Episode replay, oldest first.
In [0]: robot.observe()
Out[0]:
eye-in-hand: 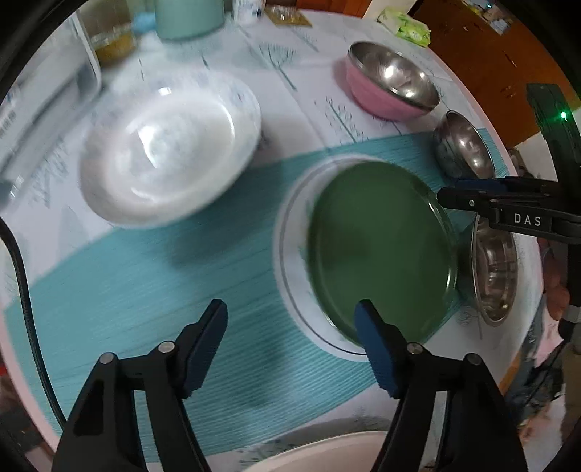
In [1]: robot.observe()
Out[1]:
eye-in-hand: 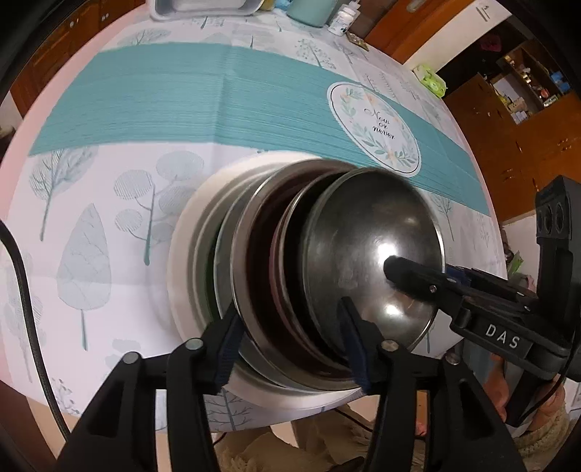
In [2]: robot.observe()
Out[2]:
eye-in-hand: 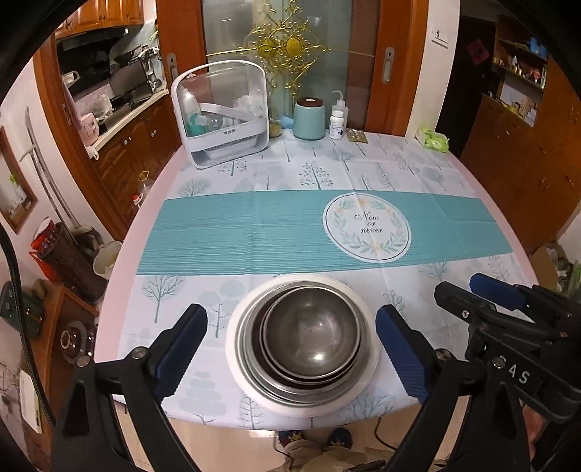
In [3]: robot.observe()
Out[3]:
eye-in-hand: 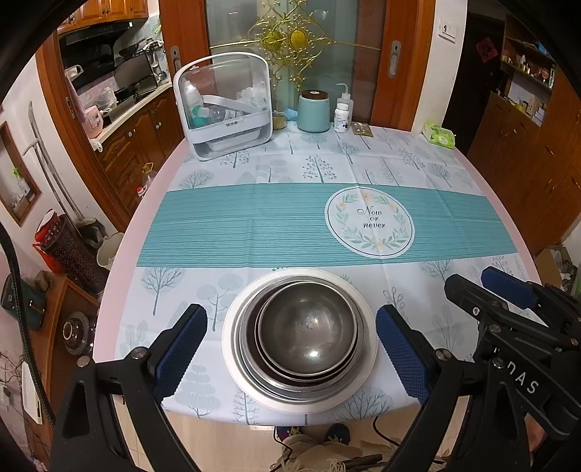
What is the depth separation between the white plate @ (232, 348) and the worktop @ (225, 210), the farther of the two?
18.4 cm.
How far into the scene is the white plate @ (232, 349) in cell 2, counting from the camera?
29.0 cm.
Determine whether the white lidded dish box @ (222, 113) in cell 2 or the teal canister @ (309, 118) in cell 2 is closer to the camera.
The white lidded dish box.
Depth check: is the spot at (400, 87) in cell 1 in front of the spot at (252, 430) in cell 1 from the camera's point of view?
No.
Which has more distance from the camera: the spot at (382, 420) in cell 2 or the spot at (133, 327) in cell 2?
The spot at (382, 420) in cell 2.
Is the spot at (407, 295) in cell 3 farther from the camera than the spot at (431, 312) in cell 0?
Yes.
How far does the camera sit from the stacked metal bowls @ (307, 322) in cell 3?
25.3 cm.
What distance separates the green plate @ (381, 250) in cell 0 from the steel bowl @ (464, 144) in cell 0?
22.4 cm.
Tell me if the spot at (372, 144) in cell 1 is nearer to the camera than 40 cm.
Yes.
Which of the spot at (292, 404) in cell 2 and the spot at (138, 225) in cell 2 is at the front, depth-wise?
The spot at (292, 404) in cell 2.
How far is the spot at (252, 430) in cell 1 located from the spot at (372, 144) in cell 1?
37.3 cm.
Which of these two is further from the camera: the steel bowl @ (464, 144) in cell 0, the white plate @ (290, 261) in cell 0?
The steel bowl.
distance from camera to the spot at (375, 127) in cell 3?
74.2 cm.
